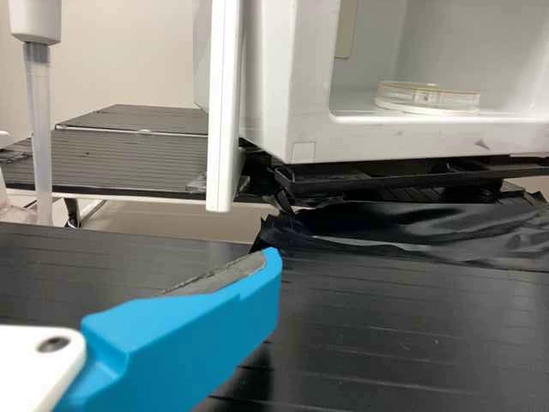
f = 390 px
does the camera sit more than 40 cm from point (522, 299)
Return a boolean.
false

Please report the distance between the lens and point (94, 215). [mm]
Point (94, 215) sits 356 mm from the camera.

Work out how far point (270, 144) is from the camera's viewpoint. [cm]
Seen from the camera, point (270, 144) lies at a depth of 29.8 cm.

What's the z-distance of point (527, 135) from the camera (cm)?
Looking through the camera, point (527, 135) is about 39.2 cm away.

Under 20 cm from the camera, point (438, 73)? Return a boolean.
false

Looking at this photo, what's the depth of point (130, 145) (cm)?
Point (130, 145) lies at roughly 49.3 cm from the camera.

